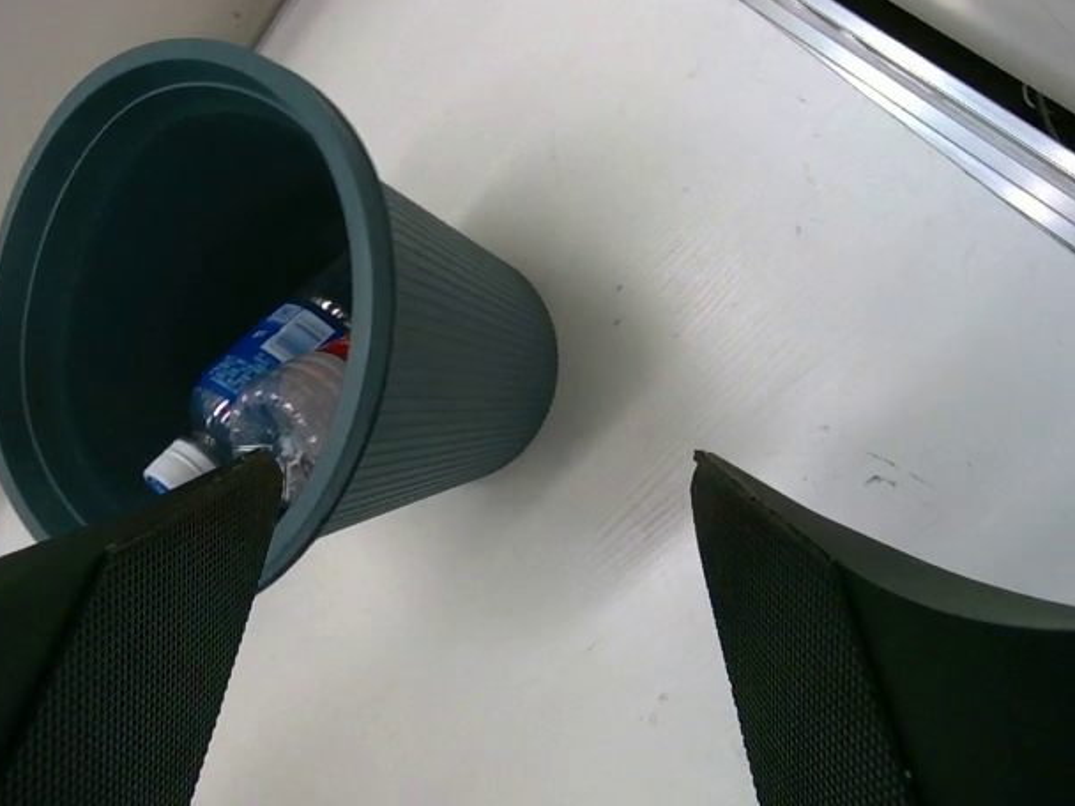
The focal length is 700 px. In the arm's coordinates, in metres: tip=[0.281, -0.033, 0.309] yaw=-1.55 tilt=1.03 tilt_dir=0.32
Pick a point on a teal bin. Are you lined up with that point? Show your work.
Teal bin: pixel (191, 182)
Spot straight below the gripper: (720, 451)
Error right in the image ~ -0.228 m
Error up in the image ~ 0.136 m
Image right, in the arm's axes = (cos(yaw), sin(yaw)) = (cos(-1.55), sin(-1.55)) = (0.021, -1.000)
Image up, in the arm's axes = (-sin(yaw), cos(yaw)) = (1.000, 0.021)
Move = error right * image right + error up * image up = -0.228 * (0.021, -1.000) + 0.136 * (1.000, 0.021) = (0.131, 0.231) m
New position = tip + move = (0.281, -0.033) + (0.131, 0.231) = (0.412, 0.198) m
Distance to move = sqrt(0.131**2 + 0.231**2) = 0.266 m
Lined up (within 0.02 m)? 0.266 >= 0.02, so no
